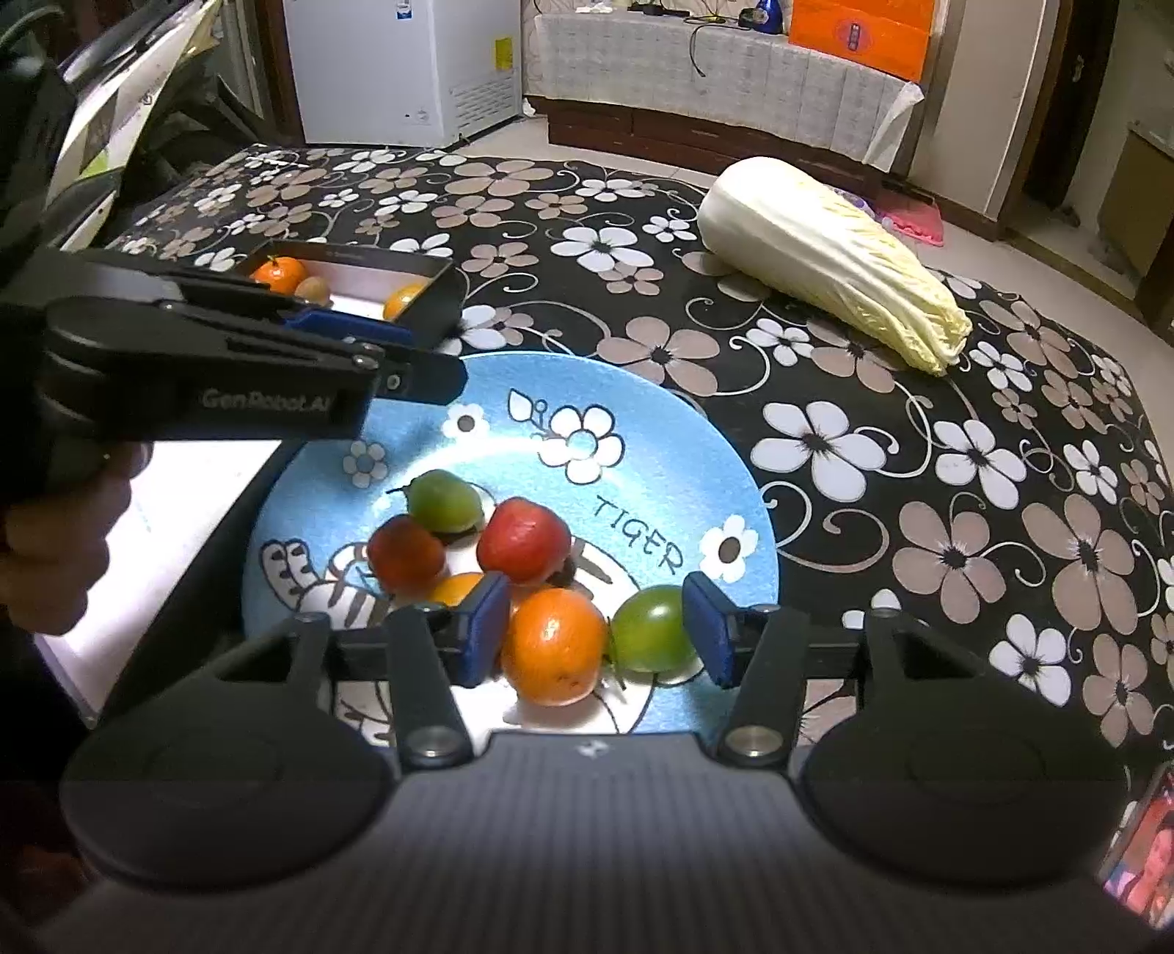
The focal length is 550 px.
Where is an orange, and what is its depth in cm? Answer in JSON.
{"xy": [556, 637], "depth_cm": 16.3}
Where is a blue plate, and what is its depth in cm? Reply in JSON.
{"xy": [654, 494], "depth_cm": 24.1}
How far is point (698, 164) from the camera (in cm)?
160.7
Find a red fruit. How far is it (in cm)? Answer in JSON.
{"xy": [523, 541], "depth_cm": 19.3}
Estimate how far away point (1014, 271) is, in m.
1.455
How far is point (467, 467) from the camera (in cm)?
25.2
